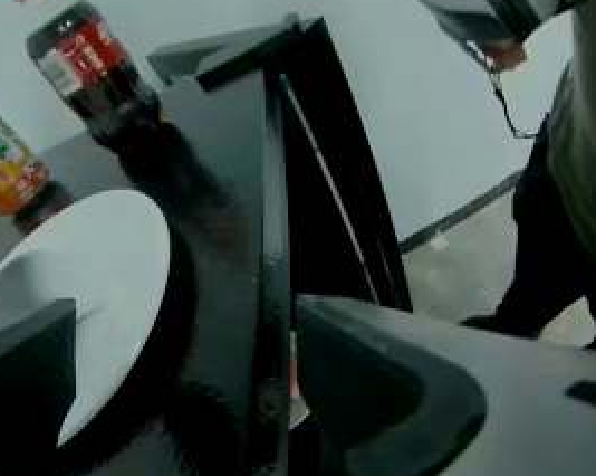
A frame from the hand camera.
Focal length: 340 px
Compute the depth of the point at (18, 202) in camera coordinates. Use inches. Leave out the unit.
9.2
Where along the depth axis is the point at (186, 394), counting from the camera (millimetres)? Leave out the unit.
110
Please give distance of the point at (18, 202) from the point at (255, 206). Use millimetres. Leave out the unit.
238
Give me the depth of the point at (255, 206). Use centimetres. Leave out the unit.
15.4
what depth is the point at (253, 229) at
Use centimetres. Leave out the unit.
14.7
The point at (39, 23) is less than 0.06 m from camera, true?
No
